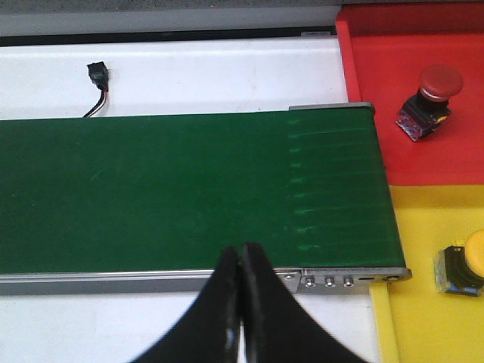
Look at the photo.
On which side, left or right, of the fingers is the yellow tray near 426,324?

right

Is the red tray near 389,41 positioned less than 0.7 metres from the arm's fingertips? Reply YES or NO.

YES

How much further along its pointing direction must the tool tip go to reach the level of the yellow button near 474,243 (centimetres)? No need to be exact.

14

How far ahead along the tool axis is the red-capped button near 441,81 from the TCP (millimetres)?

257

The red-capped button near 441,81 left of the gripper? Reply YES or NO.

NO

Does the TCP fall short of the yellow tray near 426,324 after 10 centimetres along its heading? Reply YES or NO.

YES

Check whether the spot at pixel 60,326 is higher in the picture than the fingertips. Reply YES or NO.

NO

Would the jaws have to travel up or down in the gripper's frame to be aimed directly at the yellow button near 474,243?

down

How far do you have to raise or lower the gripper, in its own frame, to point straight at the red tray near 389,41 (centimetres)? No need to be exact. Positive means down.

-6

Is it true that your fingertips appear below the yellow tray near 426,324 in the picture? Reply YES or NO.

NO

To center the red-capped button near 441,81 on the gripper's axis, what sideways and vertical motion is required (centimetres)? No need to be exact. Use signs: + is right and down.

18, -3

